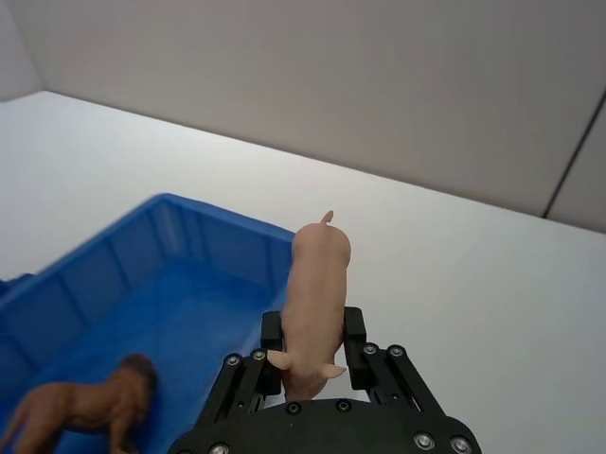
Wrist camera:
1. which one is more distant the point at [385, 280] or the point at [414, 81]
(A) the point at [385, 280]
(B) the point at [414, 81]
B
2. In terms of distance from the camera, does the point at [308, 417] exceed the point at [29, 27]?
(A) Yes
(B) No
B
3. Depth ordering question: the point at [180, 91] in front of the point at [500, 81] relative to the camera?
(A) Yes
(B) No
B
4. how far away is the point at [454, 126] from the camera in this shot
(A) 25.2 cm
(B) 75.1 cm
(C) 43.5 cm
C
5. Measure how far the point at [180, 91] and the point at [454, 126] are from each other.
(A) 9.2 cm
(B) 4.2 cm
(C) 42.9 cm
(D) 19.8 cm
C
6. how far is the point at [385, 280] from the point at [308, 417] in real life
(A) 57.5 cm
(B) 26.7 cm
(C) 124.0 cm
B
